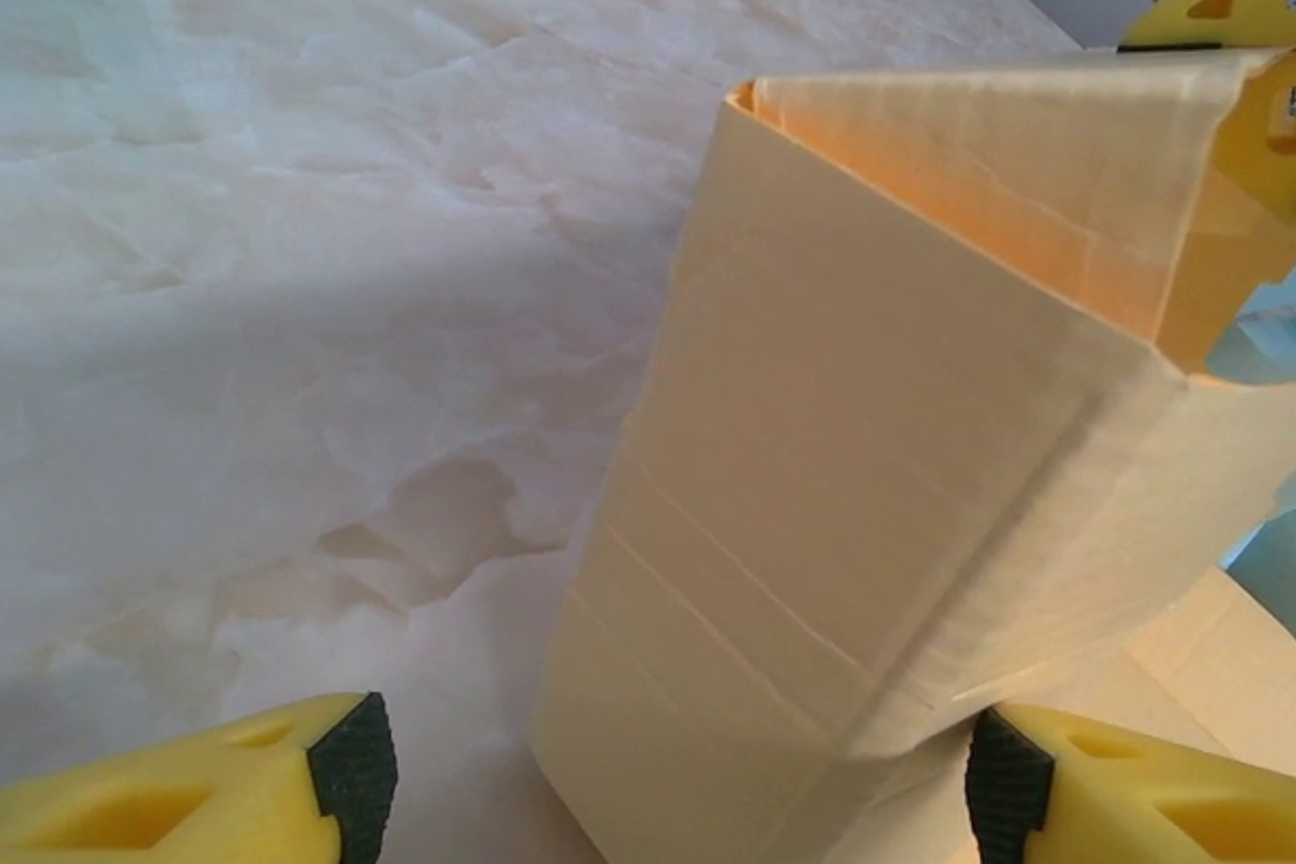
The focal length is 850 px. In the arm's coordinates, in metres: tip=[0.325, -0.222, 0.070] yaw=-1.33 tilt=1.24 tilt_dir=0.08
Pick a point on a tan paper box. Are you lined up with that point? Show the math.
Tan paper box: pixel (918, 467)
Where the gripper would land if lowered straight down: (567, 838)
Error right in the image: about 0.002 m
Error up in the image: about 0.009 m
Image right, in the arm's axes = (cos(yaw), sin(yaw)) = (cos(-1.33), sin(-1.33)) = (0.238, -0.971)
Image up, in the arm's axes = (-sin(yaw), cos(yaw)) = (0.971, 0.238)
Move = error right * image right + error up * image up = 0.002 * (0.238, -0.971) + 0.009 * (0.971, 0.238) = (0.009, 0.000) m
Goal = tip + move = (0.325, -0.222) + (0.009, 0.000) = (0.334, -0.222) m
Length of the move = sqrt(0.009^2 + 0.000^2) = 0.009 m
Lined up (within 0.02 m)? 0.009 < 0.02, so yes
